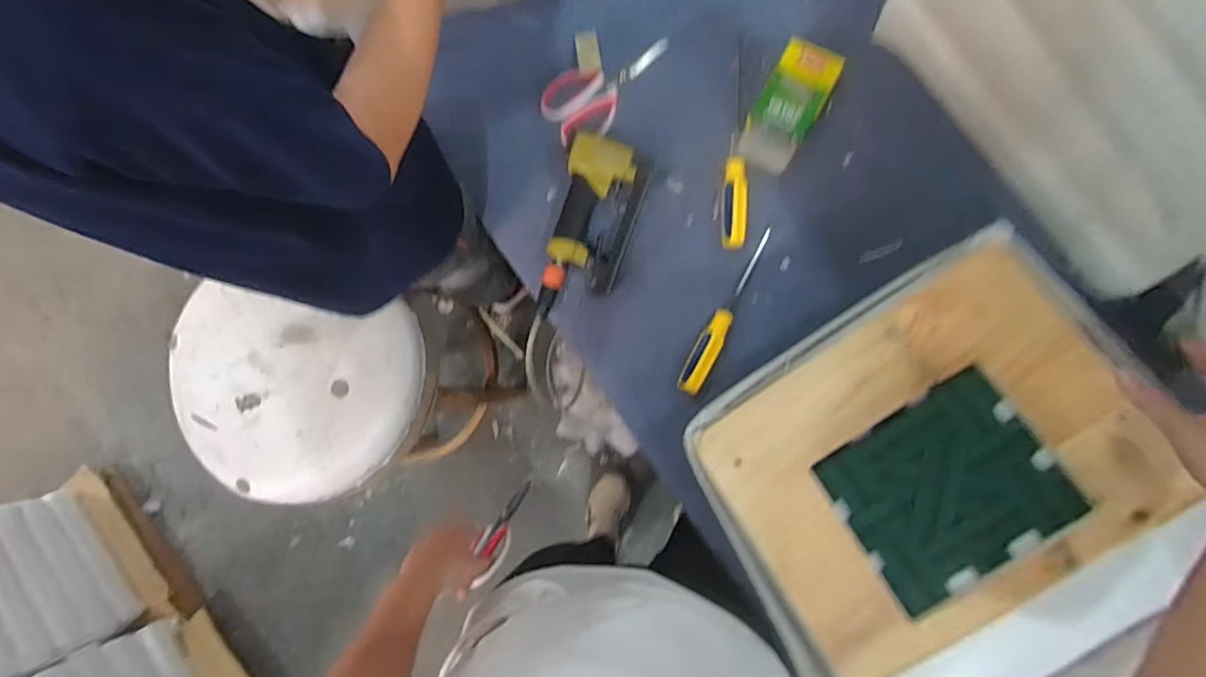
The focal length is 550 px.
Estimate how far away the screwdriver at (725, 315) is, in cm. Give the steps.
Opposite edges: (772, 228), (684, 393)
Physical span across the view ≈ 24.8 cm
Span in pixels = sqrt((772 - 684)^2 + (393 - 228)^2) = 187 px
Distance from the camera = focal length * physical span / span in pixels = 550 * 24.8 / 187 = 72.9 cm
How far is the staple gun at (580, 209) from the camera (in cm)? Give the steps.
Opposite edges: (584, 130), (545, 316)
Physical span across the view ≈ 26.2 cm
Span in pixels = sqrt((584 - 545)^2 + (316 - 130)^2) = 190 px
Distance from the camera = focal length * physical span / span in pixels = 550 * 26.2 / 190 = 75.8 cm
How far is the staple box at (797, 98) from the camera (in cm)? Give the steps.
Opposite edges: (819, 46), (756, 168)
Physical span across the view ≈ 18.3 cm
Span in pixels = sqrt((819 - 756)^2 + (168 - 46)^2) = 137 px
Distance from the camera = focal length * physical span / span in pixels = 550 * 18.3 / 137 = 73.5 cm
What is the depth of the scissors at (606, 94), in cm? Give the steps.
Opposite edges: (666, 39), (563, 145)
Physical span across the view ≈ 21.0 cm
Span in pixels = sqrt((666 - 563)^2 + (145 - 39)^2) = 148 px
Distance from the camera = focal length * physical span / span in pixels = 550 * 21.0 / 148 = 78.0 cm
